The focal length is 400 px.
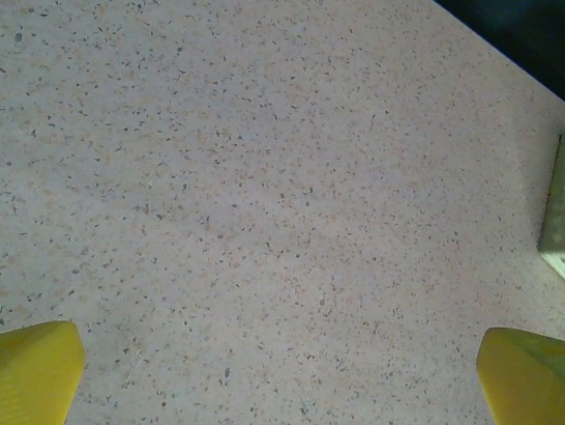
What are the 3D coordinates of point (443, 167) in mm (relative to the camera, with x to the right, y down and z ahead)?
(158, -44, 398)

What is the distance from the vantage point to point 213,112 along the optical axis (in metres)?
0.277

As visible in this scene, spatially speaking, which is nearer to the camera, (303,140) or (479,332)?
(303,140)

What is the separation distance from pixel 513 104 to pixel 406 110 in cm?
19.8

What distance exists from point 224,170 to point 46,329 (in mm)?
198

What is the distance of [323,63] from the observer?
0.338 metres

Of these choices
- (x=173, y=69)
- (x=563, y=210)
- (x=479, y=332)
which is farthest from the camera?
(x=563, y=210)

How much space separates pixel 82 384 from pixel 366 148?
0.877ft

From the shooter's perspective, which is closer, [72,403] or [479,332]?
[72,403]

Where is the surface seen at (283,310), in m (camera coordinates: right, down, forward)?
(0.000, 0.067, 0.281)

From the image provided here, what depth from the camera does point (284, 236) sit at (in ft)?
0.955

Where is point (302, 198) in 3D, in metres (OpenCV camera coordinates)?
(0.015, -0.011, 0.304)

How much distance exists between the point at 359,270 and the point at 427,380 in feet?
0.372

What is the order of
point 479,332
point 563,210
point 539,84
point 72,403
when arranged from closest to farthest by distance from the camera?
point 72,403 < point 479,332 < point 563,210 < point 539,84

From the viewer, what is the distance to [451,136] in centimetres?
41.3

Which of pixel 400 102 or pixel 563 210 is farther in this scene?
pixel 563 210

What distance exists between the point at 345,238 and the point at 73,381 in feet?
0.812

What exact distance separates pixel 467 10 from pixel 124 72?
0.416m

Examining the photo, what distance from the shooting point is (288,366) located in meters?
0.276

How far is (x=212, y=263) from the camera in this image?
260 millimetres

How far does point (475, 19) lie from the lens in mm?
479

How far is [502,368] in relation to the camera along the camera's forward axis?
86 millimetres

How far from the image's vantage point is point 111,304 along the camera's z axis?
22.5cm
